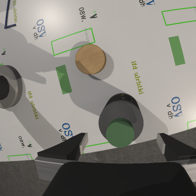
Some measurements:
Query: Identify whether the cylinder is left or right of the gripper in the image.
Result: Left.
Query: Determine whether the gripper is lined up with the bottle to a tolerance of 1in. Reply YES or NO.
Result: YES.
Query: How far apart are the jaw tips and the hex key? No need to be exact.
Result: Something like 13in.
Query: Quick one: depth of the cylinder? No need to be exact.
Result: Around 10in.
